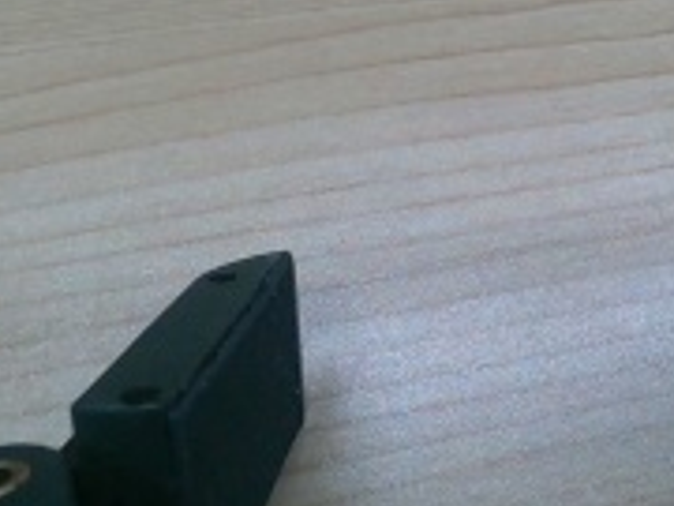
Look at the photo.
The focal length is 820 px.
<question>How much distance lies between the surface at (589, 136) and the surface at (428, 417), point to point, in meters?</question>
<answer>0.053 meters</answer>
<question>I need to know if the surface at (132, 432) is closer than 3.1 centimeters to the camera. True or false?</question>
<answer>False</answer>
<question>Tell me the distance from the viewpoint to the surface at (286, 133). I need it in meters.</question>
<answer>0.136 meters</answer>
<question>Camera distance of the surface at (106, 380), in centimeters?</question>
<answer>7.2 centimeters</answer>
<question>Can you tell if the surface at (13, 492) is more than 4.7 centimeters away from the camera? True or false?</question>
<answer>True</answer>
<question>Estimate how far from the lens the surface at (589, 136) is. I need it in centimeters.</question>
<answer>12.8 centimeters</answer>
